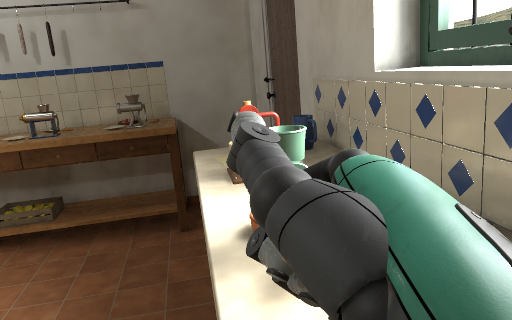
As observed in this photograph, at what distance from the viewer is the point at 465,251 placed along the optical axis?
3.36 inches

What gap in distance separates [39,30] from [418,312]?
3866mm

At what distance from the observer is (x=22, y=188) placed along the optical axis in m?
3.55

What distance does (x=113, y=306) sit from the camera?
2283mm

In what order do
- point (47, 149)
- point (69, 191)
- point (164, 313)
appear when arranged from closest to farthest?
1. point (164, 313)
2. point (47, 149)
3. point (69, 191)

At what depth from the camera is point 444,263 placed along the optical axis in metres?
0.08

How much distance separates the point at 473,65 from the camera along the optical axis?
1.17 metres

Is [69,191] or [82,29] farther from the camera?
[69,191]

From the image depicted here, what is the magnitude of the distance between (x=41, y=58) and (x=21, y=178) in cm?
105.4

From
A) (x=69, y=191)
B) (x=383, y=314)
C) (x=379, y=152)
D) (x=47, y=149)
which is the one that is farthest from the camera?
(x=69, y=191)

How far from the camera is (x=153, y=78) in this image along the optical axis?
3552 millimetres

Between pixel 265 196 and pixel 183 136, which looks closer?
pixel 265 196

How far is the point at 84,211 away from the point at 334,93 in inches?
97.08

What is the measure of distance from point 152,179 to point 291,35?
77.86 inches

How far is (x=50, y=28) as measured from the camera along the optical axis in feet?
10.56

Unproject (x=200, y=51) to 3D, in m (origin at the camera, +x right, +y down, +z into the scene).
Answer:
(-0.491, -0.960, 3.578)

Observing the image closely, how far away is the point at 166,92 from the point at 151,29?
21.42 inches

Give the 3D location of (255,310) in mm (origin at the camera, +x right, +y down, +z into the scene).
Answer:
(-1, 250, 672)

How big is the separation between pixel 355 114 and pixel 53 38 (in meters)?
2.84

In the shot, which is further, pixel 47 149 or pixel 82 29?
pixel 82 29

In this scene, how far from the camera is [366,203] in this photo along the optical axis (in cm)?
10.7

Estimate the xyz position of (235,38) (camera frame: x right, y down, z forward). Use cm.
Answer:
(-18.3, -108.5, 360.9)

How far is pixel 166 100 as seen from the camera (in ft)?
11.85
